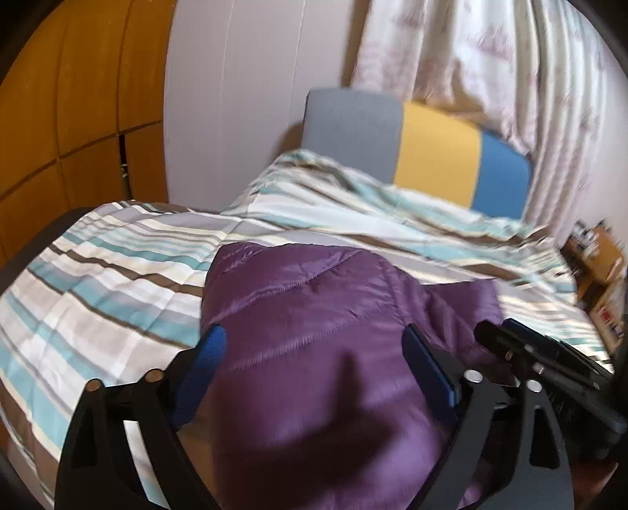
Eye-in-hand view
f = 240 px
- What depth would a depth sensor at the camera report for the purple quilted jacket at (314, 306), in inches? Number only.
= 7.7
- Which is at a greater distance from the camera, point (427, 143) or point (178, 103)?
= point (178, 103)
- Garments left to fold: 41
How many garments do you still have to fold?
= I still have 41 garments to fold.
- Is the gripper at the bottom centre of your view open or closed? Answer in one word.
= Open
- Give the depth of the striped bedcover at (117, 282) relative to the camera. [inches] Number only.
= 11.4
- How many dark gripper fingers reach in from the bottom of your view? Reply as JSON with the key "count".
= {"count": 2}
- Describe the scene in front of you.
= I'm looking at a bed with a striped cover in white, blue, grey and brown, and a shiny purple quilted item lies in front of my gripper. A cushion-like panel in grey, yellow and blue stands at the back near a light patterned curtain. There are wooden panels on the left and a second dark gripper or arm reaching in on the right.
